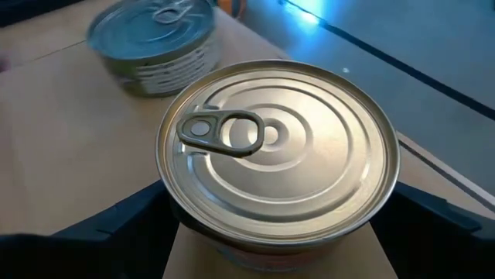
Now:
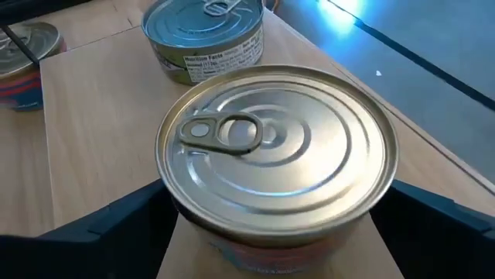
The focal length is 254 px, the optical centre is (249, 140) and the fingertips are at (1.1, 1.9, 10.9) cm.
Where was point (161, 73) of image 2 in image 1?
[113, 87]
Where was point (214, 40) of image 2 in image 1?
[166, 49]
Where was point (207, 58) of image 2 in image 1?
[160, 67]
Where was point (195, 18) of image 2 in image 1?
[144, 28]
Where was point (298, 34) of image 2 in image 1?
[257, 37]
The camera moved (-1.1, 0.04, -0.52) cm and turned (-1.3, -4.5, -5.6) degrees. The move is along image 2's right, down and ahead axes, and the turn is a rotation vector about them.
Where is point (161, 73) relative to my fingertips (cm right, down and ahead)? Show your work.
Same point in image 1: (113, 87)
Lens distortion: small
With the camera's turn undone = (113, 87) rotated by (1.3, 4.5, 5.6) degrees = (143, 71)
Disparity in x = 143 - 161 = -18 px
Pixels from centre = 143 - 249 = -106 px
Depth = (focal length * move right - pixels from centre * move ahead) / disparity = (254 * (-1.1) - (-106) * (-0.52)) / (-18) = (-279.4 - 55.12) / (-18) = -334.52 / (-18) = 18.6 cm
Right of the camera = (x - centre x) * depth / focal length = (161 - 249) * 18.6 / 254 = -6.4 cm
Down from the camera = (y - centre y) * depth / focal length = (73 - 140) * 18.6 / 254 = -4.9 cm
Offset = (right, down, depth) - fingertips = (-6.4, -4.9, 18.6) - (1.1, 1.9, 10.9) = (-7.5, -6.8, 7.7) cm
If I closed now, would that point be between the fingertips? no
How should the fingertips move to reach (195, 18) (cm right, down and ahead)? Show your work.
Same point in image 1: (144, 28)
Lens distortion: small
With the camera's turn undone = (144, 28) rotated by (1.3, 4.5, 5.6) degrees = (177, 16)
Disparity in x = 177 - 195 = -18 px
Pixels from centre = 177 - 249 = -72 px
Depth = (focal length * move right - pixels from centre * move ahead) / disparity = (254 * (-1.1) - (-72) * (-0.52)) / (-18) = (-279.4 - 37.44) / (-18) = -316.84 / (-18) = 17.6 cm
Right of the camera = (x - centre x) * depth / focal length = (195 - 249) * 17.6 / 254 = -3.7 cm
Down from the camera = (y - centre y) * depth / focal length = (18 - 140) * 17.6 / 254 = -8.5 cm
Offset = (right, down, depth) - fingertips = (-3.7, -8.5, 17.6) - (1.1, 1.9, 10.9) = (-4.8, -10.4, 6.7) cm
If I closed now, would that point be between the fingertips? no
